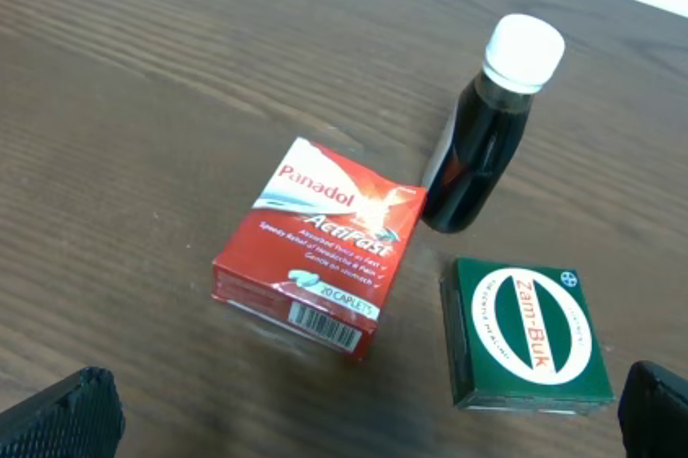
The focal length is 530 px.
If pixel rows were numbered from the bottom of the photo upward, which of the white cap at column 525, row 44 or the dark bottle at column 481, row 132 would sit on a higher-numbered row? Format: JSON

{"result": "the white cap"}

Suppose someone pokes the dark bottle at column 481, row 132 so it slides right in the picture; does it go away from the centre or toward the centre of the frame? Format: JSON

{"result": "away from the centre"}

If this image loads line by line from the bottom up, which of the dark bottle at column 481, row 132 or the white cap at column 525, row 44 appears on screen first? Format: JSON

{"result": "the dark bottle"}

